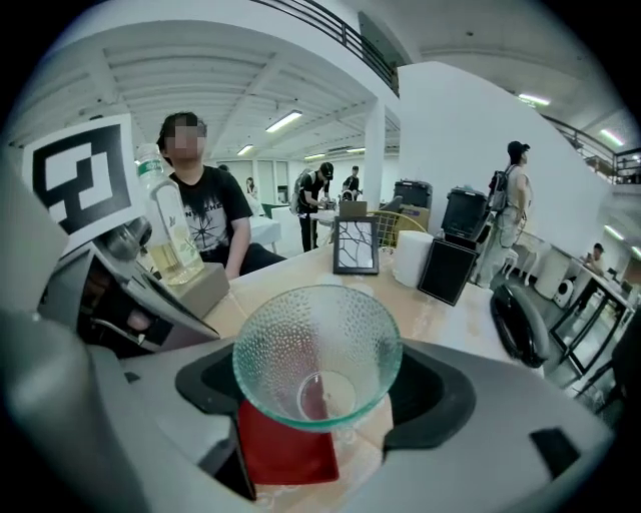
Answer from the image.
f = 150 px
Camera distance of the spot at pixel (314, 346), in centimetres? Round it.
Approximately 11 centimetres.
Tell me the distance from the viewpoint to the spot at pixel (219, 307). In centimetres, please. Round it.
Close to 25 centimetres.
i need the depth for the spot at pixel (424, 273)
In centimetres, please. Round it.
Somewhere near 27 centimetres.
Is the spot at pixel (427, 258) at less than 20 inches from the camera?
Yes.
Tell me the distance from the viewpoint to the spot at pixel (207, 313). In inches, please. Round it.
Close to 9 inches.
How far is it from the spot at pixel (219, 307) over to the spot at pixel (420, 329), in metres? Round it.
Roughly 0.36 metres.
